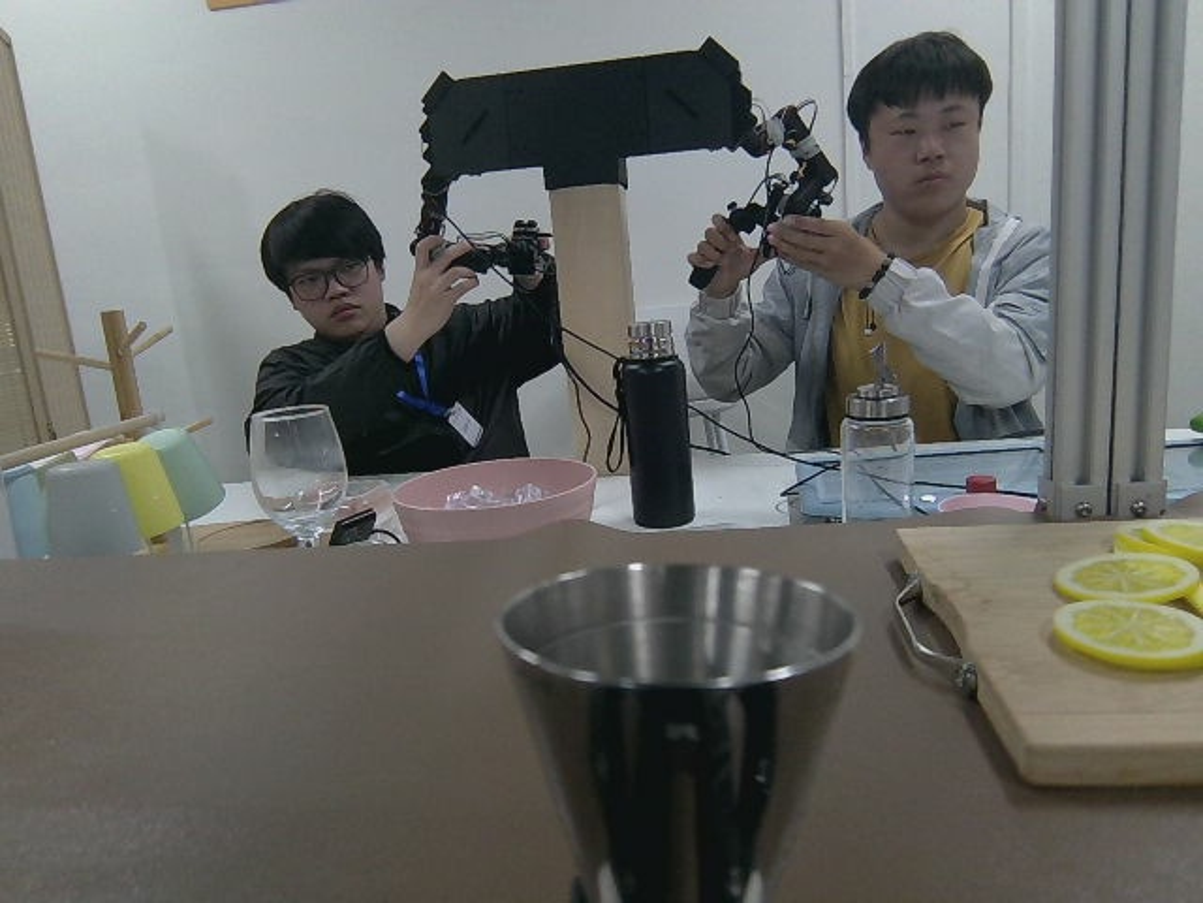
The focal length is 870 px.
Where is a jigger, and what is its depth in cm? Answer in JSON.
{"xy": [679, 685], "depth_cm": 13.9}
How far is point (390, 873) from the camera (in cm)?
28.7
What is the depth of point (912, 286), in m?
1.190
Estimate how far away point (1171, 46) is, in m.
0.486
